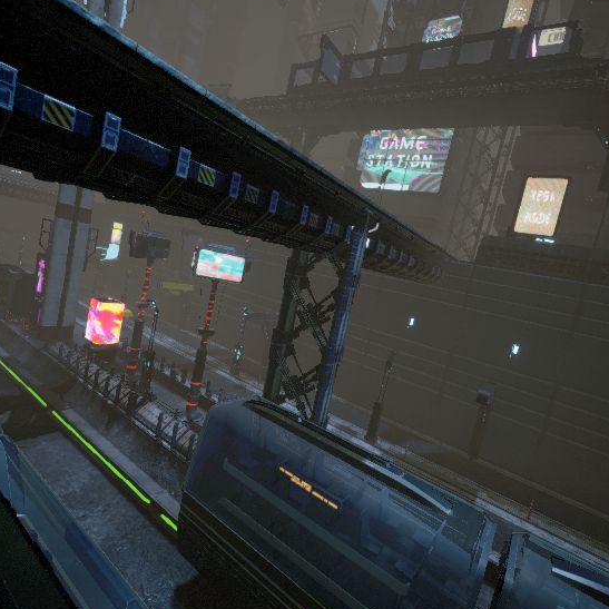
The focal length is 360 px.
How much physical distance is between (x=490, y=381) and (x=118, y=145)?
23016mm

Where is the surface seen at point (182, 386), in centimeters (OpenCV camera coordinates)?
(-761, 515, 2256)

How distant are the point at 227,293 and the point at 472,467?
2538cm

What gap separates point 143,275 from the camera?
145ft

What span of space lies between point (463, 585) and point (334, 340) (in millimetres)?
9464

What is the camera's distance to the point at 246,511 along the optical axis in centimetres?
1167

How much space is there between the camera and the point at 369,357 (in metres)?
26.7

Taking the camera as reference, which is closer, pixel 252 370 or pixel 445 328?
pixel 445 328

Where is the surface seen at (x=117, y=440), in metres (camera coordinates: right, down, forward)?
(-9.17, 6.68, 17.89)

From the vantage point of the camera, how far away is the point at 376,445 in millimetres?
21074

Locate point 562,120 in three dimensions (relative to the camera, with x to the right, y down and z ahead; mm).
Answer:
(17325, -12299, 23221)

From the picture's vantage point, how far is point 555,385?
20.1m

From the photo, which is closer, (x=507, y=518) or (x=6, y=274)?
(x=507, y=518)

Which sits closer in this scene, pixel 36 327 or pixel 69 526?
pixel 69 526

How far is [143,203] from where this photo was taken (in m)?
7.41

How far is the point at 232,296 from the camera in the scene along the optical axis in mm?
35607

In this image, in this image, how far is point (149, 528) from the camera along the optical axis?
43.9 feet

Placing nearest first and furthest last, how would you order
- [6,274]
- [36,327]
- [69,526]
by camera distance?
[69,526], [36,327], [6,274]

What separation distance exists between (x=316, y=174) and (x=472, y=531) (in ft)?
52.0

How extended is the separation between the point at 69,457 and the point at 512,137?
43.8 meters

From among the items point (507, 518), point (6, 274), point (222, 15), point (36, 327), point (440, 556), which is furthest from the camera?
point (222, 15)

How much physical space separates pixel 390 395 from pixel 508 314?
32.0 feet

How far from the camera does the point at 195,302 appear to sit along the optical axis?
126 ft
